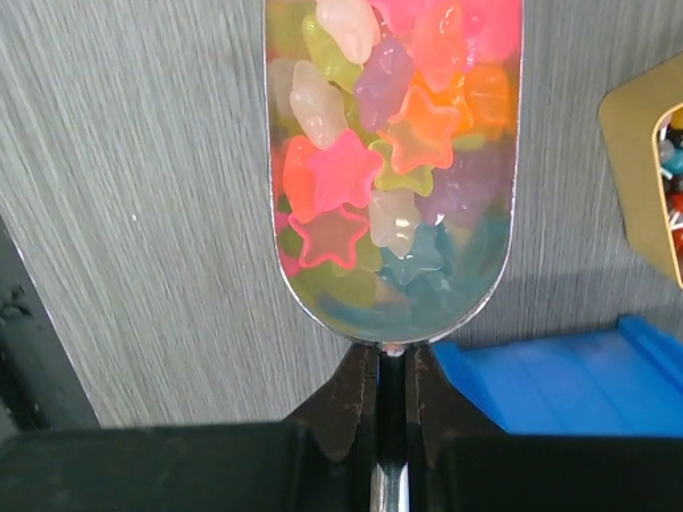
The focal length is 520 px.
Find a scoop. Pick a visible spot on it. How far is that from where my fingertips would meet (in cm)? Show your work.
Where the fingertips would meet: at (395, 349), depth ≈ 14.9 cm
Scoop: at (393, 118), depth ≈ 11.3 cm
Forward = object depth − fingertip depth = 11.3 − 14.9 = -3.6 cm
Right of the fingertips ≈ 0.0 cm
Down from the fingertips ≈ -5.5 cm
Distance = √(forward² + right² + down²) = √((-3.6)² + 0.0² + (-5.5)²) = 6.6 cm
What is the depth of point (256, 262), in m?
0.284
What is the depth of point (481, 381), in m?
0.312
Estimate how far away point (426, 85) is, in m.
0.112
